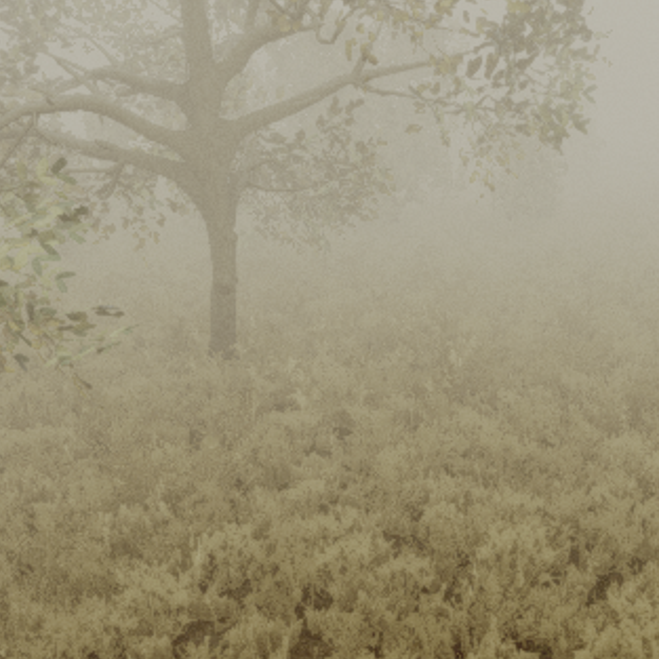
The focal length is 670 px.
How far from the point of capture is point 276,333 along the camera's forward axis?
1066 centimetres

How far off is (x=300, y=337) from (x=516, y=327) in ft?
12.4

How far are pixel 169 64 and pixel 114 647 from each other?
451 inches

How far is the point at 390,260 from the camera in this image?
16.5 metres

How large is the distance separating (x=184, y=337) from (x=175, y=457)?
14.8ft

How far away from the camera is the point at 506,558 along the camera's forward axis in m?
5.44

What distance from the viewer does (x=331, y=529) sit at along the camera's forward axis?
6067 mm

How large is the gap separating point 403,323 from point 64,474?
543cm

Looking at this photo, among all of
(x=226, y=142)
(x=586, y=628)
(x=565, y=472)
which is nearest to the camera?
(x=586, y=628)

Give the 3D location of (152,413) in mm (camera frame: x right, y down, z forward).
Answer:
(-2122, 1090, 8958)

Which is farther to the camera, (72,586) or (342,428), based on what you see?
(342,428)

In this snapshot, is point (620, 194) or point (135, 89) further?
point (620, 194)

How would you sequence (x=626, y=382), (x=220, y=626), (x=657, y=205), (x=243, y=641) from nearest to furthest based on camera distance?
1. (x=243, y=641)
2. (x=220, y=626)
3. (x=626, y=382)
4. (x=657, y=205)

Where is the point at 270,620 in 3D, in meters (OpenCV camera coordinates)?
(-0.42, 2.20, 5.10)

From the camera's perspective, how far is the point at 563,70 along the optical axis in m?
9.85

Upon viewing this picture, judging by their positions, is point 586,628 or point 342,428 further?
point 342,428

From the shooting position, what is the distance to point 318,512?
709 centimetres

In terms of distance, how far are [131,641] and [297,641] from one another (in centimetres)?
121

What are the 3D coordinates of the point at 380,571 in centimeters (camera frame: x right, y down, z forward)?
(43, 201, 547)

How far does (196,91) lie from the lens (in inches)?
389

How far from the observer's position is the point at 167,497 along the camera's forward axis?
7188mm

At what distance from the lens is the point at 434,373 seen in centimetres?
869

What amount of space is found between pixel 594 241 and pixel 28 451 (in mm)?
15717
